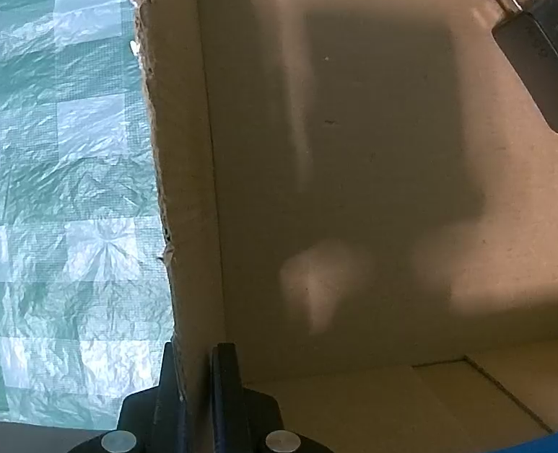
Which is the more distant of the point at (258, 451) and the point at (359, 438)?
the point at (359, 438)
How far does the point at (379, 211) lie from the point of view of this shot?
about 207 millimetres
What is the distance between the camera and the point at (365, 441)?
about 149 millimetres
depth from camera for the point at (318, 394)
about 189 millimetres
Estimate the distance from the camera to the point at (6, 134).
about 190 millimetres
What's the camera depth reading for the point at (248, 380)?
about 207 millimetres
